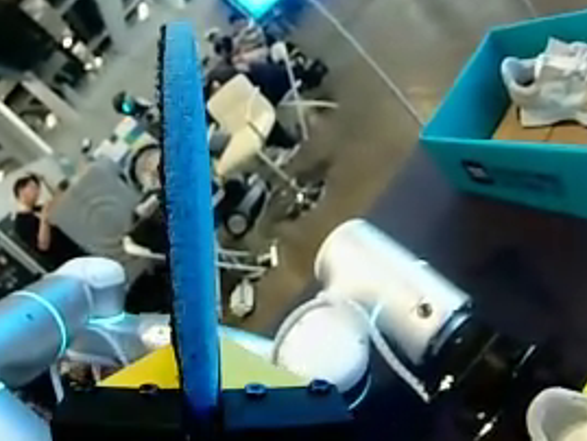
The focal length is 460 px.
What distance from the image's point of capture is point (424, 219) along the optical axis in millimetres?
869

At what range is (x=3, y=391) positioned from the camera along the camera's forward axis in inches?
12.21

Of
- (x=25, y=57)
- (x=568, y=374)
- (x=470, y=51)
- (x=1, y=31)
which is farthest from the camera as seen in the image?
(x=25, y=57)

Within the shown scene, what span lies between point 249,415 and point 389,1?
565.7cm

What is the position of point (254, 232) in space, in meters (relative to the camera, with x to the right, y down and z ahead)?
(-0.305, 0.094, 3.599)

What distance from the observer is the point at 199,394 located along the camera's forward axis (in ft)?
0.29

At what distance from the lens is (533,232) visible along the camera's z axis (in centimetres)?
63.4

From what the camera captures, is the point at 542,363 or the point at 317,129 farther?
the point at 317,129

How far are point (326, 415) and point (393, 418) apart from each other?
0.59 meters

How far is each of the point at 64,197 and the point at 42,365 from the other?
279.3cm

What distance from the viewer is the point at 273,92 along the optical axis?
3968 mm

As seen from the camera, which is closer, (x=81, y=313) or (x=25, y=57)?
(x=81, y=313)

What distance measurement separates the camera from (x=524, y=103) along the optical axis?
72.7 centimetres

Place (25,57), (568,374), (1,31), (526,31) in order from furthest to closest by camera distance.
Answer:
1. (25,57)
2. (1,31)
3. (526,31)
4. (568,374)

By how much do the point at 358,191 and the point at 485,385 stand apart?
2.49 metres

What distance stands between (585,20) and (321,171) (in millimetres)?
2899

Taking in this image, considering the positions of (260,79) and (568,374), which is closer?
(568,374)

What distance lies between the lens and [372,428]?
61.8 cm

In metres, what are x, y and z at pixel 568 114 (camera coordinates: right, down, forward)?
(0.477, -0.160, 0.668)

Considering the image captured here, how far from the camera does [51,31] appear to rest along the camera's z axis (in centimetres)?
587.4

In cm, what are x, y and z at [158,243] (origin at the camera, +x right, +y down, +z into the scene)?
(-81.1, 14.6, 269.4)

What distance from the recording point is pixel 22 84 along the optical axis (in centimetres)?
596.2

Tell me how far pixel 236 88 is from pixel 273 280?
51.16 inches
